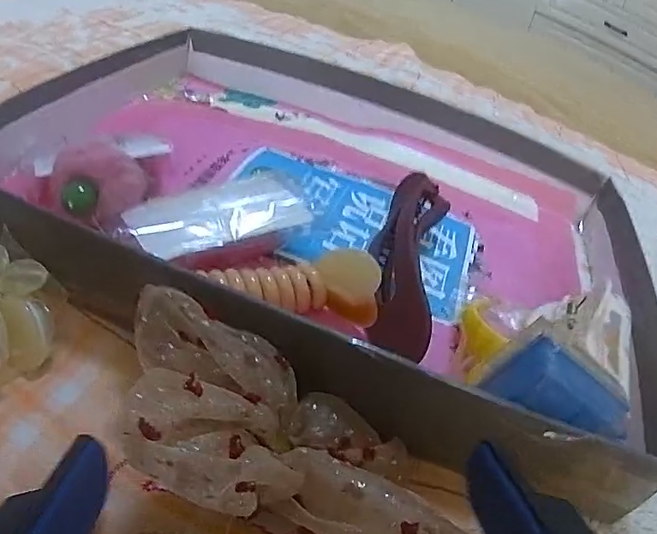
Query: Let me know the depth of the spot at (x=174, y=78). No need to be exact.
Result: 34 cm
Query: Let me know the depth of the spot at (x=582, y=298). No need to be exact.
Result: 19 cm
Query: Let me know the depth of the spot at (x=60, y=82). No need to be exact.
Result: 24 cm
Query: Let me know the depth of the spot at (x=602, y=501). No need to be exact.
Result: 14 cm
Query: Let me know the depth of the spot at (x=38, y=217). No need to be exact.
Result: 15 cm
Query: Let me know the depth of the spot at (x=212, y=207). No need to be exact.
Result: 20 cm
